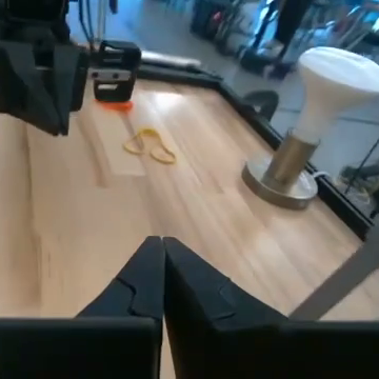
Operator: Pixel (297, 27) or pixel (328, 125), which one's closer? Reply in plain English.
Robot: That would be pixel (328, 125).
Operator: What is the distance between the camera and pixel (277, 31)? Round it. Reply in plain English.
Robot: Estimated at 431 cm.
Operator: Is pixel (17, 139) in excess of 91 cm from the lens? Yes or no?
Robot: no
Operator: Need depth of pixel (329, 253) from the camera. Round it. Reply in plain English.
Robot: It's about 41 cm away.
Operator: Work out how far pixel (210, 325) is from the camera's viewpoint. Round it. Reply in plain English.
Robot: Roughly 6 cm from the viewpoint.
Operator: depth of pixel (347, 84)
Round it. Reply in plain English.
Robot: Around 36 cm.
